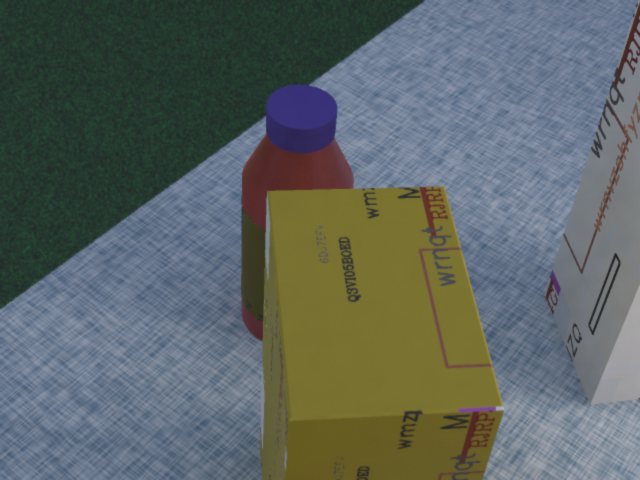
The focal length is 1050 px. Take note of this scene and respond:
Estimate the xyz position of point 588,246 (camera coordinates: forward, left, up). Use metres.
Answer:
(0.490, -0.126, -0.003)

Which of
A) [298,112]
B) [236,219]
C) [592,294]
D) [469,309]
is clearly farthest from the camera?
[236,219]

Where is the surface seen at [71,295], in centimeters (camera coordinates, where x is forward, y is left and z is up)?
(53.3, 12.7, -2.8)

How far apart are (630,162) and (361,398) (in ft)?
0.65

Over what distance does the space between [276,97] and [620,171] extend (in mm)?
151

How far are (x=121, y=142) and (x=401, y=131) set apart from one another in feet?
4.50

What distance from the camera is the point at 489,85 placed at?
26.68 inches

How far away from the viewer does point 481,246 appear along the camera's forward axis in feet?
1.89

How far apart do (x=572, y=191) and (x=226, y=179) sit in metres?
0.20

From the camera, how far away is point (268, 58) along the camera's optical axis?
2151mm

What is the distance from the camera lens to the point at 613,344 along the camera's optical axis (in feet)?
1.55

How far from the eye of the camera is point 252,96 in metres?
2.06

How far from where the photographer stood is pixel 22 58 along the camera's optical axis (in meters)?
2.10

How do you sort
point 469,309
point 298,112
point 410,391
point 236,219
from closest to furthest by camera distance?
1. point 410,391
2. point 469,309
3. point 298,112
4. point 236,219

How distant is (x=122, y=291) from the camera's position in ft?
1.76

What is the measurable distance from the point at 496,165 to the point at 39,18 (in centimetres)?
177.8

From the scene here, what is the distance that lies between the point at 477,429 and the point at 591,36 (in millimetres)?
479

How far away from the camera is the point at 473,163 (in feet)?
2.04

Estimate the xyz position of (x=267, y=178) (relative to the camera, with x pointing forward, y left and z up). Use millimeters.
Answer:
(450, 23, 26)

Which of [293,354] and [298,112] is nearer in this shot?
[293,354]

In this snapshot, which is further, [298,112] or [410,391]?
[298,112]

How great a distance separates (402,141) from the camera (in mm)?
633

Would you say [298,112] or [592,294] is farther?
[592,294]
